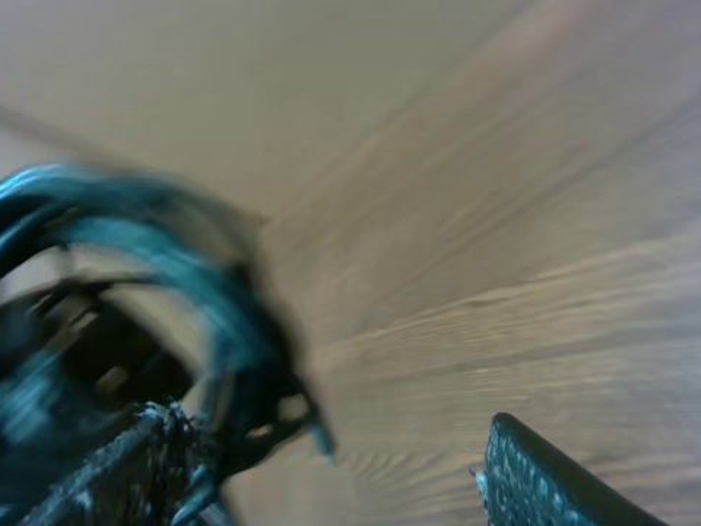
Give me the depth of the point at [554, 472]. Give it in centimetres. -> Around 6.9 centimetres.
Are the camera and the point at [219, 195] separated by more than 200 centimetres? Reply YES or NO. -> NO
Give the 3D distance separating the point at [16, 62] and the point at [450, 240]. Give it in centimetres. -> Straight line: 78.1 centimetres.
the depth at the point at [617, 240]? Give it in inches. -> That's 16.0 inches.
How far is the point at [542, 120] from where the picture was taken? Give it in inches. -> Approximately 20.5 inches.
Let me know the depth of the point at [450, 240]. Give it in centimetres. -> 58.5 centimetres, roughly.
